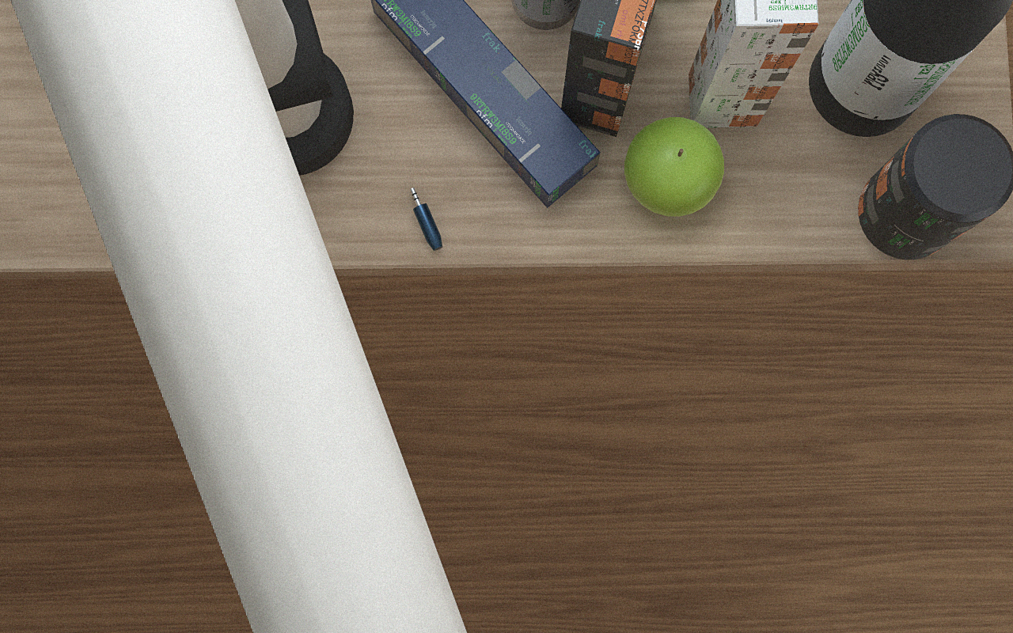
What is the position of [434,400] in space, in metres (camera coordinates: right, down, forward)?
(-0.093, 0.109, 1.835)

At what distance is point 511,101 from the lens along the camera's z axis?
93.2 cm

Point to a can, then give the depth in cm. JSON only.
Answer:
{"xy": [937, 187], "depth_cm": 83.5}

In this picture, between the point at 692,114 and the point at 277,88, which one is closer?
the point at 277,88

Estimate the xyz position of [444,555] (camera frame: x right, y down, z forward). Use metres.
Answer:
(-0.079, 0.304, 1.804)

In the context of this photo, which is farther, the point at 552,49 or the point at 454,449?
the point at 454,449

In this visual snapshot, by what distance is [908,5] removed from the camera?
77.4 cm

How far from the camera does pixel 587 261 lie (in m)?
0.953

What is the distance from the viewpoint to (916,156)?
2.750 feet

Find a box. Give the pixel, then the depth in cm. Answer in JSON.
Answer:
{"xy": [747, 58], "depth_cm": 82.8}

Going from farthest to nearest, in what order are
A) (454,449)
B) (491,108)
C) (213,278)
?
(454,449), (491,108), (213,278)

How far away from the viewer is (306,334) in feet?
1.094

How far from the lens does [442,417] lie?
1.832 meters

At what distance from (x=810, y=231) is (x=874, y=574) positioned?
96.4cm

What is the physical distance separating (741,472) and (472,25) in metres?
1.017

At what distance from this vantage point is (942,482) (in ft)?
5.967

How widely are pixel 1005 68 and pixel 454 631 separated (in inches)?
29.81

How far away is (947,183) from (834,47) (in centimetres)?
12.1

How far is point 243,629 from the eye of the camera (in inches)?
70.49
